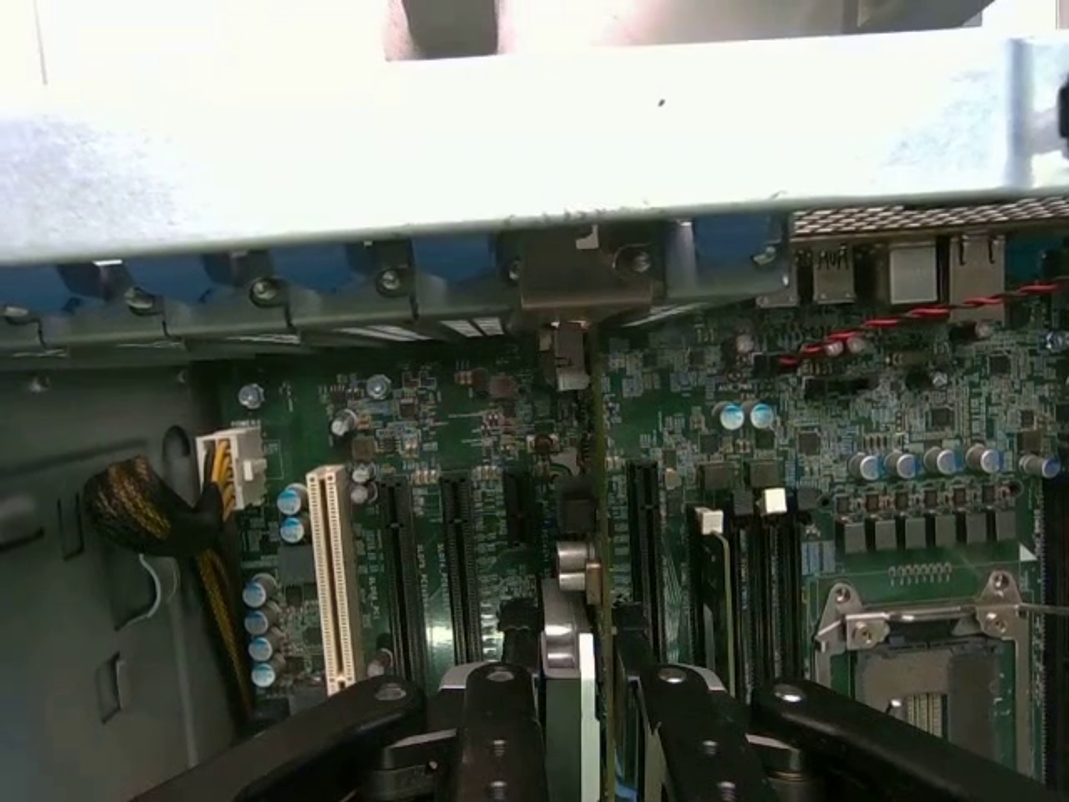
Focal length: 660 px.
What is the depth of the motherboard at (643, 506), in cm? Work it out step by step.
Physical span ≈ 26.9 cm
Endpoints: (264, 506), (1056, 506)
Apparent span = 1056 - 264 = 792 px
Depth = focal length * physical span / apparent span = 660 * 26.9 / 792 = 22.4 cm
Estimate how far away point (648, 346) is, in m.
0.217
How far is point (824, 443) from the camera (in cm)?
22.1
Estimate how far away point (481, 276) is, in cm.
10.5
